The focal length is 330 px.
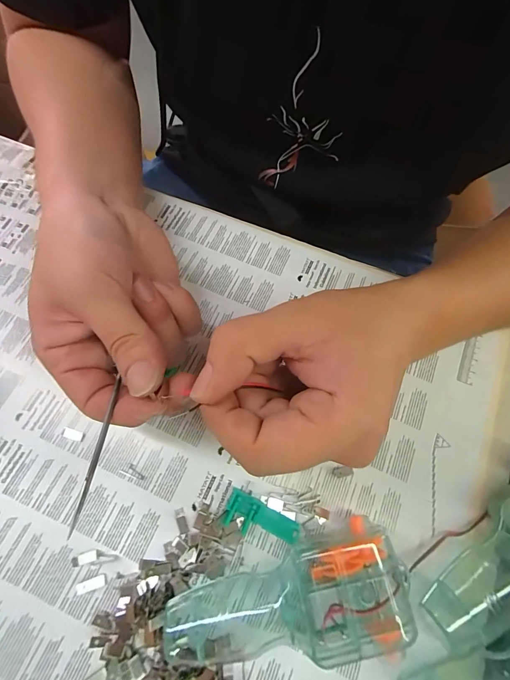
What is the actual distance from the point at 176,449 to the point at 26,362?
123 mm

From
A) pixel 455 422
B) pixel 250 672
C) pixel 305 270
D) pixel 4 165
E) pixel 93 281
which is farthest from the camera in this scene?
pixel 4 165

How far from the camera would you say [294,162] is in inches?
11.38

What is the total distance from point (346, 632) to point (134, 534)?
4.87 inches

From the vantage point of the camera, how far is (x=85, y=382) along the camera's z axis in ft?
0.55

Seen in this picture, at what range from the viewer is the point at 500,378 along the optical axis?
0.23 meters

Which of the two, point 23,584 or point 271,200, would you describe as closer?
point 23,584

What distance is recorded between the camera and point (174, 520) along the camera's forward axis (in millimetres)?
199

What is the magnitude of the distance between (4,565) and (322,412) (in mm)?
202

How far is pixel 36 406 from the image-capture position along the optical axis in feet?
0.72

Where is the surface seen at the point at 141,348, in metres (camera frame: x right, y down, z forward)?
(-0.052, 0.004, 0.153)

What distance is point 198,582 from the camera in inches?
7.37

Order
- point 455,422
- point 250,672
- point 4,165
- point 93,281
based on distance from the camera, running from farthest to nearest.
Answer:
point 4,165 → point 455,422 → point 250,672 → point 93,281

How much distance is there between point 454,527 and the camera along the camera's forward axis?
19.8 centimetres

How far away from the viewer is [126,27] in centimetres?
29.4

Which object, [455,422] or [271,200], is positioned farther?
[271,200]

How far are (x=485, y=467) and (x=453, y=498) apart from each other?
31mm

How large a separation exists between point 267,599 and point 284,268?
0.706 feet

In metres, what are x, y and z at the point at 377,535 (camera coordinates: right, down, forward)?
(0.066, 0.105, 0.178)

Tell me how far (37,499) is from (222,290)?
0.587 ft

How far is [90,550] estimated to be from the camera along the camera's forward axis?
19.1cm

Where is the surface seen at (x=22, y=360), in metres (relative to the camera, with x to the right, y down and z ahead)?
(-0.162, 0.014, 0.232)

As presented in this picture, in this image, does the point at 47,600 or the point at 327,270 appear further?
the point at 327,270
